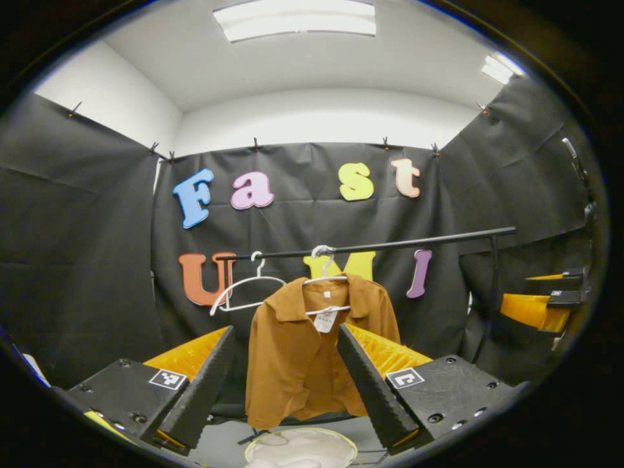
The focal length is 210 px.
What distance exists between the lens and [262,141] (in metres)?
1.045

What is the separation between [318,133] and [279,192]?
2.128 feet

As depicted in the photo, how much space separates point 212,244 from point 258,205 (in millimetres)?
299

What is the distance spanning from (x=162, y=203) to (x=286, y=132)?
111.8 centimetres

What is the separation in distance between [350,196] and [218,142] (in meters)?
1.247

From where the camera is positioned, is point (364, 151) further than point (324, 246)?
Yes

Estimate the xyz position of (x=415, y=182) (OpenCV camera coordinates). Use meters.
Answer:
(0.558, -0.306, 0.981)

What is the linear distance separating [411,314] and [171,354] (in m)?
1.051

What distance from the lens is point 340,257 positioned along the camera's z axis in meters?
0.889

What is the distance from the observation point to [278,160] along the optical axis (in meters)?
1.011

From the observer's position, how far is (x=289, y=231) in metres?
0.924

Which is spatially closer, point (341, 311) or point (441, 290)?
point (341, 311)

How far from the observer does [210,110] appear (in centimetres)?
153.7

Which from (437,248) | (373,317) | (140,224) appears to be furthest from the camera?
(437,248)

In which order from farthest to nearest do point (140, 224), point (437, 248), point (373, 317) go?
point (437, 248) > point (140, 224) > point (373, 317)

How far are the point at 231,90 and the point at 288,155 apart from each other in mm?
1385

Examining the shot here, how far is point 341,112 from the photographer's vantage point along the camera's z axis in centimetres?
149.3

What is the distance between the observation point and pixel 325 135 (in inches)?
48.31

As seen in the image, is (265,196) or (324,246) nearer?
(324,246)

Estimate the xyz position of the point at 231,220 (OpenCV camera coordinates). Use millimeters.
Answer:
(-375, -76, 912)

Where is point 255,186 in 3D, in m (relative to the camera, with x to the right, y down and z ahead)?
(-0.268, -0.261, 0.955)

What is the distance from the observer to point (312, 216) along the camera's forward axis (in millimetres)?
946

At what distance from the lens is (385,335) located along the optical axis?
0.463m
